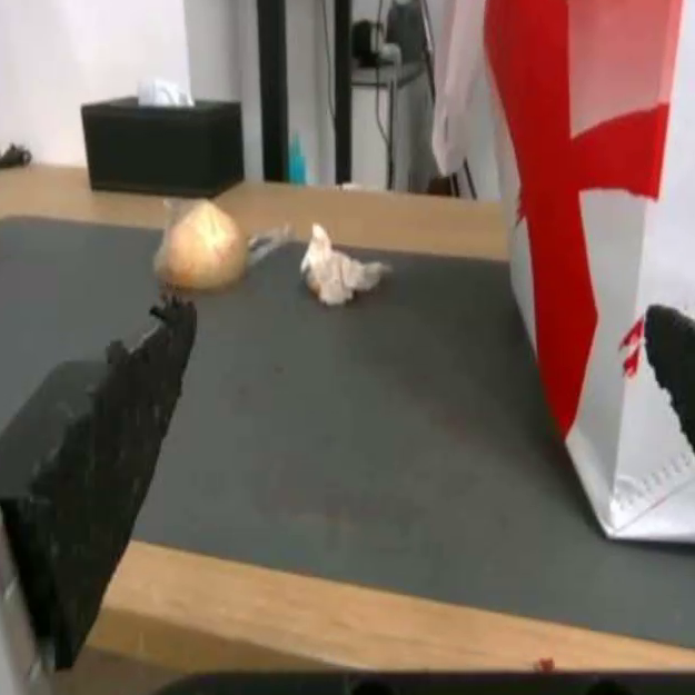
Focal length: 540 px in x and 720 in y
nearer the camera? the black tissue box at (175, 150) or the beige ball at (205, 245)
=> beige ball
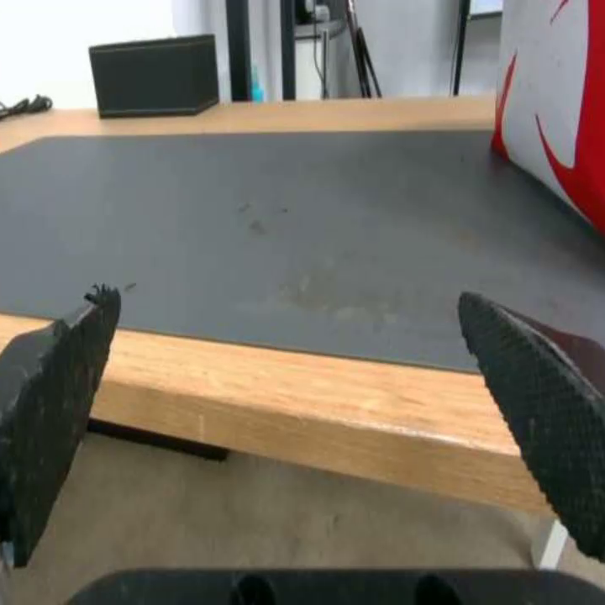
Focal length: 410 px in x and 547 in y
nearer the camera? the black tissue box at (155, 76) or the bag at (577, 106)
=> bag
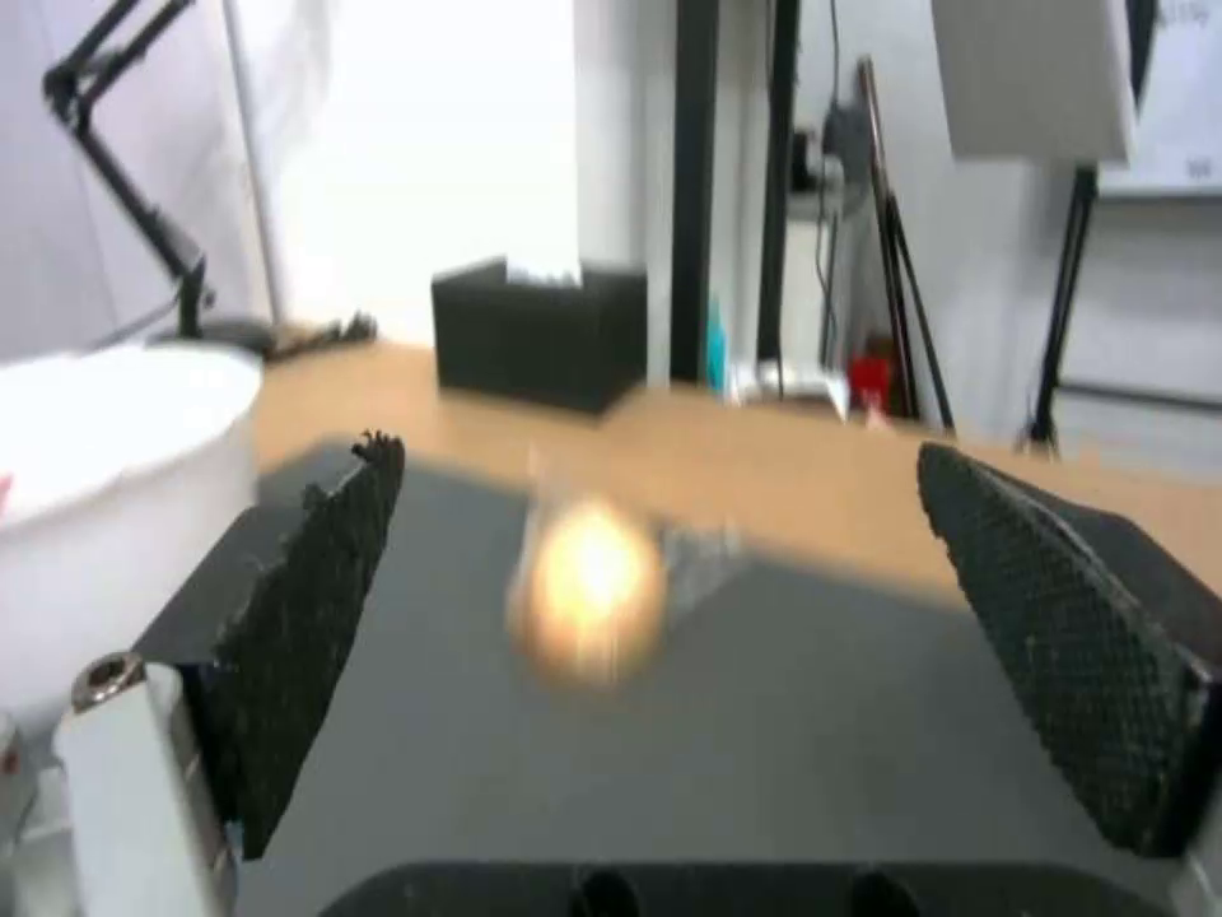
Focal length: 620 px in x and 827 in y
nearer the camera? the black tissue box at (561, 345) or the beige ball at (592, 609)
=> beige ball
